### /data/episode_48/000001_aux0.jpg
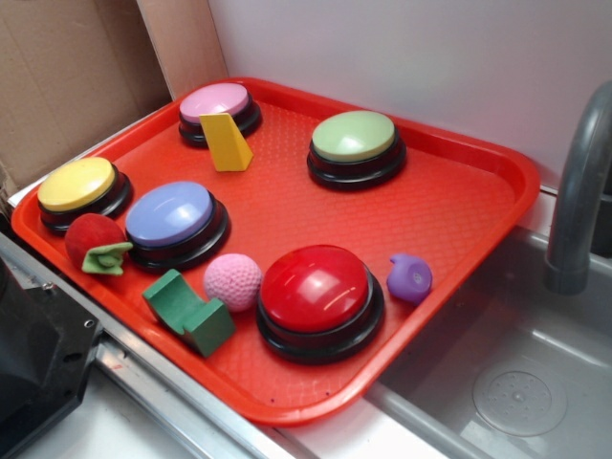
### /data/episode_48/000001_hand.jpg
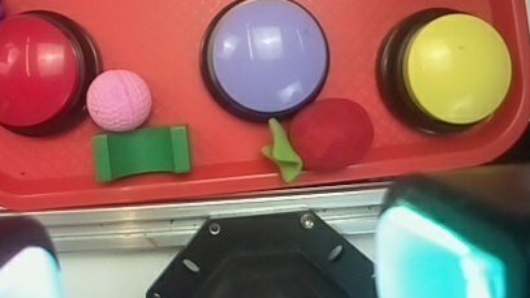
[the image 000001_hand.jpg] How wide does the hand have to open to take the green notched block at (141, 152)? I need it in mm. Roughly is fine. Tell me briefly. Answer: 29mm wide.
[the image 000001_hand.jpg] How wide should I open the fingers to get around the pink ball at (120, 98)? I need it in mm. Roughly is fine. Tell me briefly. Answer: Maybe 40mm.
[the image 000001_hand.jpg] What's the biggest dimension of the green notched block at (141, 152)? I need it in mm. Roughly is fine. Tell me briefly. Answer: Somewhere around 58mm.
